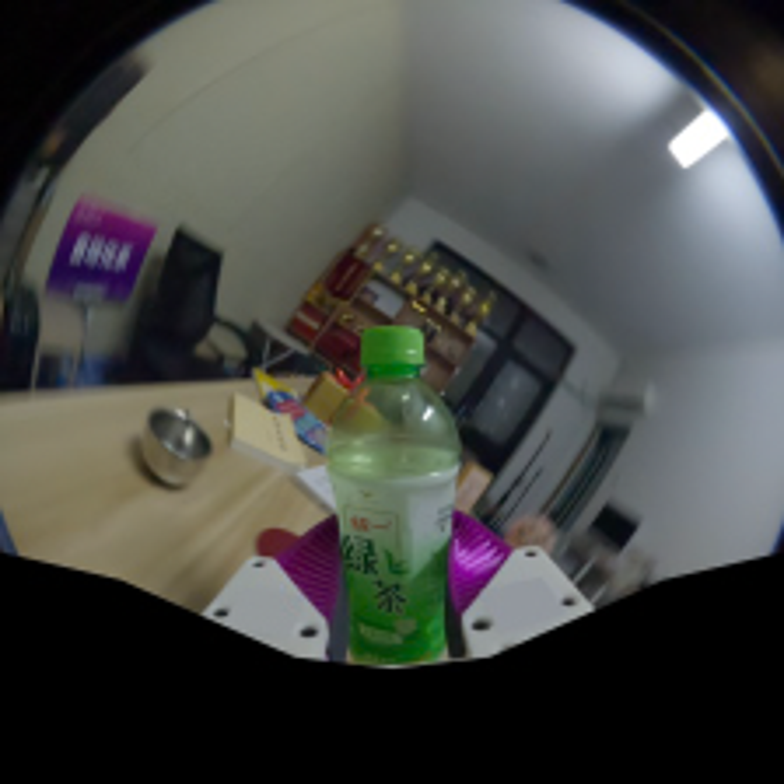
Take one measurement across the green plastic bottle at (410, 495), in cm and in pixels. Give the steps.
Actual span ≈ 4.1 cm
Endpoints: (334, 495), (453, 495)
Apparent span = 453 − 334 = 119 px
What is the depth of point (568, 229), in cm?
220.3
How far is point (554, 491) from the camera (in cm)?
348.2
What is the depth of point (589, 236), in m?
2.070
